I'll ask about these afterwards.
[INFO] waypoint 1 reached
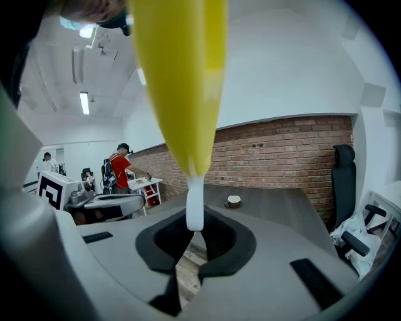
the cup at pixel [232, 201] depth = 2.1ft
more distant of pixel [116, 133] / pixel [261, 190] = pixel [116, 133]
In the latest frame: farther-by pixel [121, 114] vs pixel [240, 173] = 5.9ft
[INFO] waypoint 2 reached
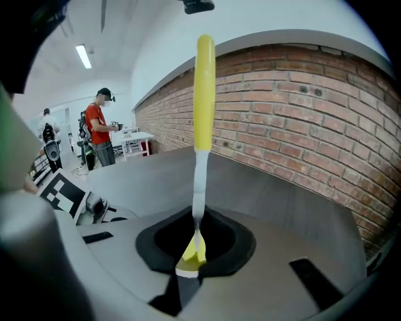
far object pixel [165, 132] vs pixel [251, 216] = pixel [165, 132]
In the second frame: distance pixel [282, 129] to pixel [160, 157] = 2.3ft
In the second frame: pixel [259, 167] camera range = 1.6ft
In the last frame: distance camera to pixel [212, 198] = 1.0ft
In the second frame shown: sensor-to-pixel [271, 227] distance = 0.6ft
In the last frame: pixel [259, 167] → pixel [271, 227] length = 1.2ft
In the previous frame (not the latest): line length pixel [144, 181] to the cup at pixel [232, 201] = 5.2ft
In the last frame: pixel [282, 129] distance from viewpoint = 1.2ft
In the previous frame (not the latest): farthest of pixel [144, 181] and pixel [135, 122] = pixel [135, 122]
